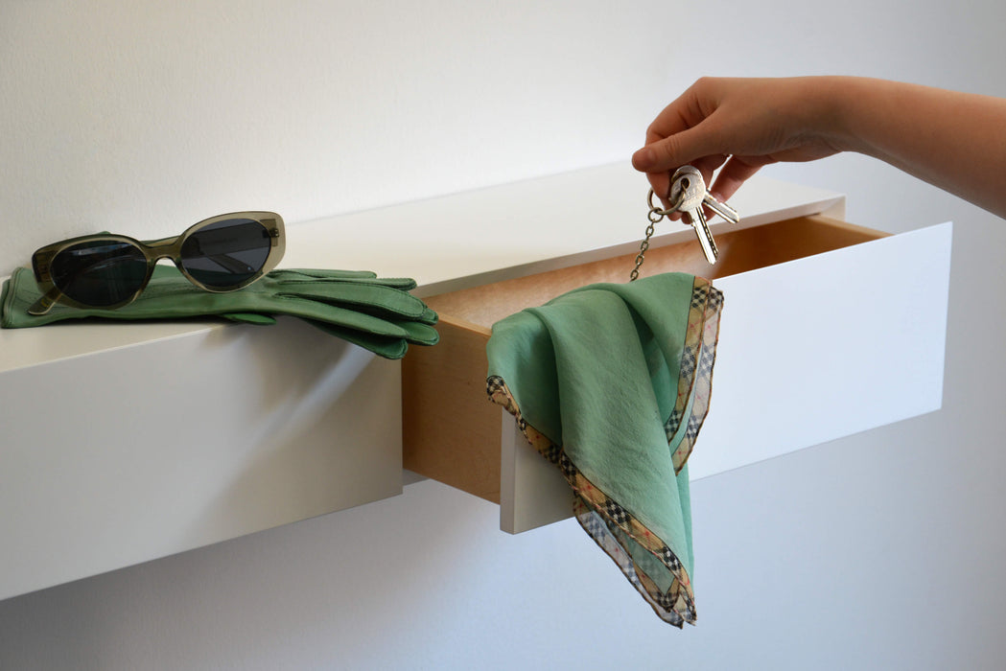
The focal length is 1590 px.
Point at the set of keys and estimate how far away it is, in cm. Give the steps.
Location: (691, 210)
Opposite edges: (631, 279), (706, 189)
Size in the image = sqrt((706 - 631)^2 + (279 - 189)^2) = 117 px
Physical size: about 6.9 cm
Depth = focal length * physical size / size in the image = 1590 * 6.9 / 117 = 93.8 cm
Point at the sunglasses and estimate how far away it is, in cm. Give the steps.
Location: (135, 261)
Opposite edges: (36, 281), (284, 241)
Size in the image = sqrt((284 - 36)^2 + (281 - 241)^2) = 251 px
Physical size: about 13.1 cm
Depth = focal length * physical size / size in the image = 1590 * 13.1 / 251 = 83.0 cm
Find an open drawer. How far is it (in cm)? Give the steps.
Location: (768, 372)
Opposite edges: (403, 425), (946, 300)
Size in the image = sqrt((946 - 403)^2 + (425 - 300)^2) = 557 px
Physical size: about 33.3 cm
Depth = focal length * physical size / size in the image = 1590 * 33.3 / 557 = 95.1 cm
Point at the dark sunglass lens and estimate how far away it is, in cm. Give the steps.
Location: (100, 271)
Opposite edges: (52, 272), (146, 269)
Size in the image = sqrt((146 - 52)^2 + (272 - 269)^2) = 94 px
Physical size: about 4.9 cm
Depth = focal length * physical size / size in the image = 1590 * 4.9 / 94 = 82.9 cm
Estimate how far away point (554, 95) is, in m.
1.16
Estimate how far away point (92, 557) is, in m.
0.81
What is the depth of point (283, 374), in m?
0.85
